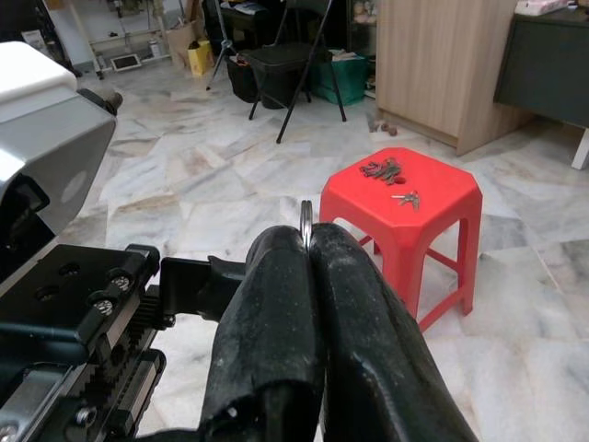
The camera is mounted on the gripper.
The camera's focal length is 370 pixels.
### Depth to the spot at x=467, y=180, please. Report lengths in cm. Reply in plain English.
Looking through the camera, the spot at x=467, y=180 is about 80.1 cm away.

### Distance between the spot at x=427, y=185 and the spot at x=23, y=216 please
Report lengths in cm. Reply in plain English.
The vector from the spot at x=427, y=185 to the spot at x=23, y=216 has a length of 79.1 cm.

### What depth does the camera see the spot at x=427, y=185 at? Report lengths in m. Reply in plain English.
The distance from the camera to the spot at x=427, y=185 is 0.799 m.

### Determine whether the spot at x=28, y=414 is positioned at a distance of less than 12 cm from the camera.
Yes.

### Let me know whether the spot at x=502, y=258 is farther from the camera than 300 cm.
No.

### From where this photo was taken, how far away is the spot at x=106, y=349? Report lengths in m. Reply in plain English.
Along the camera's viewing axis, the spot at x=106, y=349 is 0.106 m out.

